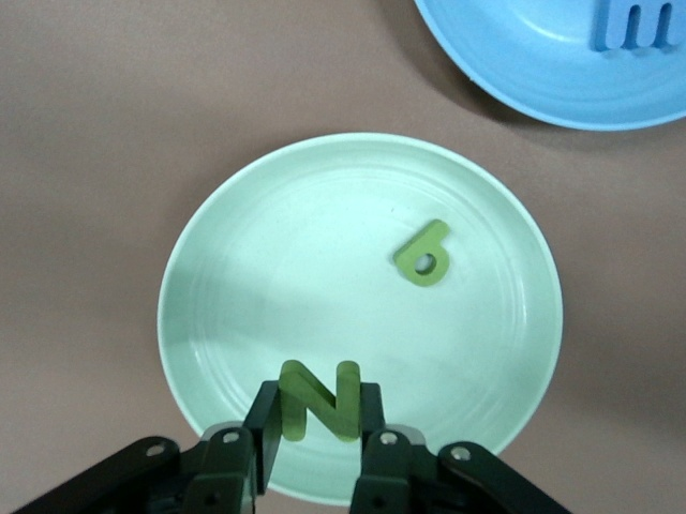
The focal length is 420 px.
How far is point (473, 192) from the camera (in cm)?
19.8
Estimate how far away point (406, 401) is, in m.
0.237
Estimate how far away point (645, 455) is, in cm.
25.7
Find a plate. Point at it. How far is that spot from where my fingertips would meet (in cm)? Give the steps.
Where the fingertips would meet: pixel (320, 418), depth ≈ 16.4 cm
Plate: pixel (282, 272), depth ≈ 21.5 cm
Forward = object depth − fingertip depth = 21.5 − 16.4 = 5.1 cm
Right of the fingertips ≈ -2.3 cm
Down from the fingertips ≈ -5.7 cm
Total distance = √(forward² + right² + down²) = √(5.1² + (-2.3)² + (-5.7)²) = 8.0 cm
